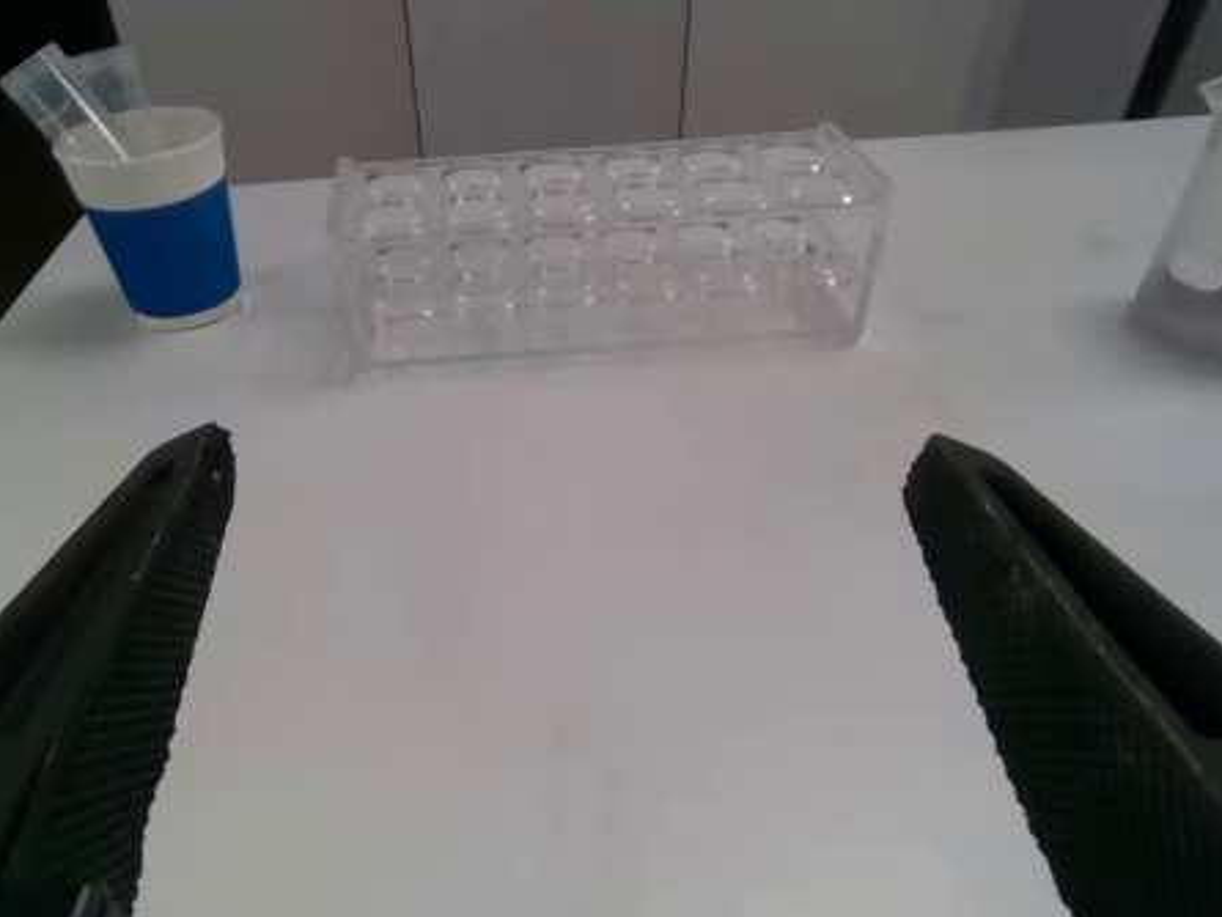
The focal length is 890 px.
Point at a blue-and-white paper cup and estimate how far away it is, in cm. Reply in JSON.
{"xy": [152, 196], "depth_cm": 40.5}
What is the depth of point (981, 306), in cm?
42.6
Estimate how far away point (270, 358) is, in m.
0.434
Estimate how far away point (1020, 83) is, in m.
1.225
